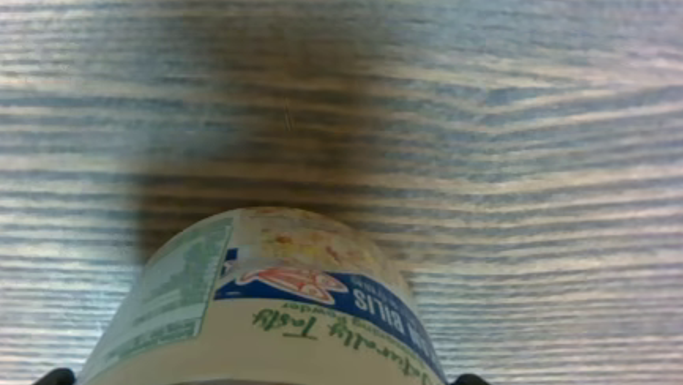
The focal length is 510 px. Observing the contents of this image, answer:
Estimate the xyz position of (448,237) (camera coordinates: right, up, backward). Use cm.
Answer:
(2.3, -1.0, -11.8)

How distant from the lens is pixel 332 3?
10.0 centimetres

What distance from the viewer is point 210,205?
0.110m

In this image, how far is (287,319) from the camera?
7.1 cm

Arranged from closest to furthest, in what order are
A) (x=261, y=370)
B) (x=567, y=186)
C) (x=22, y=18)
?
(x=261, y=370), (x=22, y=18), (x=567, y=186)

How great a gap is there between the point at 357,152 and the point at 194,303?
50 millimetres

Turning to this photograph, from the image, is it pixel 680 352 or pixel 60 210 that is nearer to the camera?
pixel 60 210

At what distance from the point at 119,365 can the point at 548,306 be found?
0.099 metres

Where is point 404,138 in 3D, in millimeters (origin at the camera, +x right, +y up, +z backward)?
(13, 11, -110)

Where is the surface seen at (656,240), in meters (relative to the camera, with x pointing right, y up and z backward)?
(0.070, -0.011, -0.123)

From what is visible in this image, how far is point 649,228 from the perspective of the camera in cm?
12.1

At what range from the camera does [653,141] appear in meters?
0.115

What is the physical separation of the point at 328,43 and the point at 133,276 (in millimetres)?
68

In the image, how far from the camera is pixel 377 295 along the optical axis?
0.288 feet

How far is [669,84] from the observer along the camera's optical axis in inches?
4.37

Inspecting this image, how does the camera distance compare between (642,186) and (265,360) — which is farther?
(642,186)

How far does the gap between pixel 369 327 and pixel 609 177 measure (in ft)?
0.229

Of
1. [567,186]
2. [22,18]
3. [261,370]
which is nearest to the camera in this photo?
[261,370]

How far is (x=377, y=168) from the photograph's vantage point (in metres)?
0.111

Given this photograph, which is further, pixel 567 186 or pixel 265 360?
pixel 567 186

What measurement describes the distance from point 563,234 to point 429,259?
3.0 centimetres

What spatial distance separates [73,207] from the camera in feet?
0.353

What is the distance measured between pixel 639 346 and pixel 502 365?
0.033m
